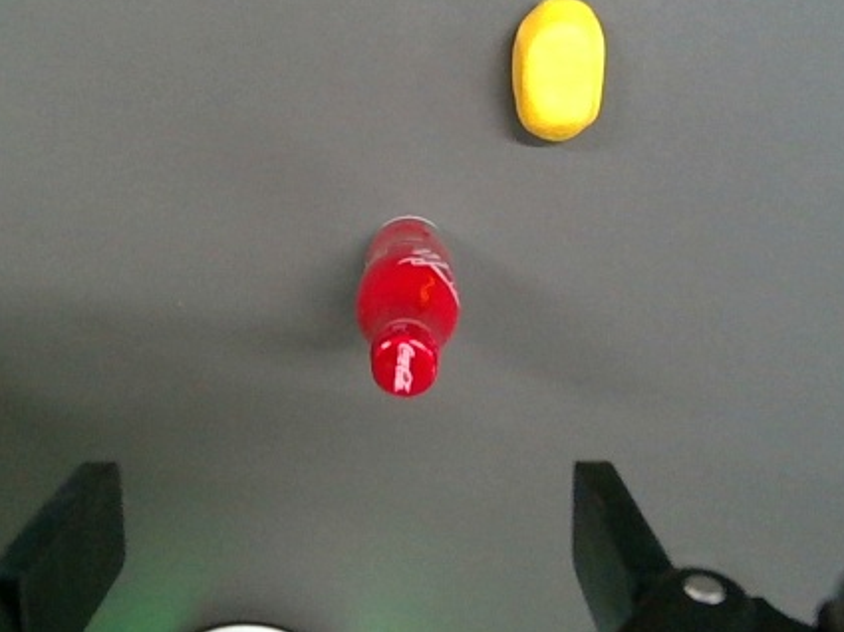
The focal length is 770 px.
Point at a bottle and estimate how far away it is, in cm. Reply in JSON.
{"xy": [408, 301], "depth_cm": 34.8}
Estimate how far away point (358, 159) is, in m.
0.479
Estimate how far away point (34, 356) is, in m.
0.506
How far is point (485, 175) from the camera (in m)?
0.479
